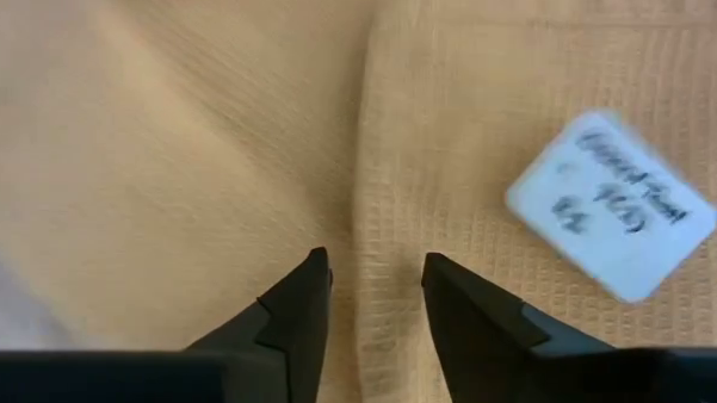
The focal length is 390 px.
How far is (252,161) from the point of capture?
0.412ft

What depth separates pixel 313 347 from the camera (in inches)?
3.08

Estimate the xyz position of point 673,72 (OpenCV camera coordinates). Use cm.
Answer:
(10.8, -4.4, 13.4)

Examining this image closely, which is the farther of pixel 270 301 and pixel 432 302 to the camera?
pixel 432 302

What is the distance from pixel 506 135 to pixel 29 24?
0.164 meters

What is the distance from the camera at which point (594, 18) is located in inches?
5.37

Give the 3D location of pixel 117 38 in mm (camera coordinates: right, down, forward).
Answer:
(-81, -55, 128)

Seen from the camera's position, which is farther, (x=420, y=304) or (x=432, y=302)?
(x=420, y=304)

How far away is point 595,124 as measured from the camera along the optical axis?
124mm

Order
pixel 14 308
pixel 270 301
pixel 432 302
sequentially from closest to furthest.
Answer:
pixel 270 301, pixel 432 302, pixel 14 308

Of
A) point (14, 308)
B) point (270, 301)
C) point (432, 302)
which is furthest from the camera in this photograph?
point (14, 308)

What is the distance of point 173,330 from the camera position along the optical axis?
4.70 inches

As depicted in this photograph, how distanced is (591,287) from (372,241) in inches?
2.84

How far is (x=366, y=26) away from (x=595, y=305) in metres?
0.118

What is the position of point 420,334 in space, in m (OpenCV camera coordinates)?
(0.019, 0.041, 0.121)

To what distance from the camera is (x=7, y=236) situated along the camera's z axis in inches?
4.73

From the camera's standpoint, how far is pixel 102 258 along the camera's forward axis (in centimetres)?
12.1

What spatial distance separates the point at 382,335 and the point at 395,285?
16mm

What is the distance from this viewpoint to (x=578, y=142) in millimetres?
124

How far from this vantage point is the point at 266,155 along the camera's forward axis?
0.126m

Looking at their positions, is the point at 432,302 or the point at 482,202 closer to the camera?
the point at 432,302

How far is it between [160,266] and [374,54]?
98mm

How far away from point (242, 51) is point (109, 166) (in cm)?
5.7
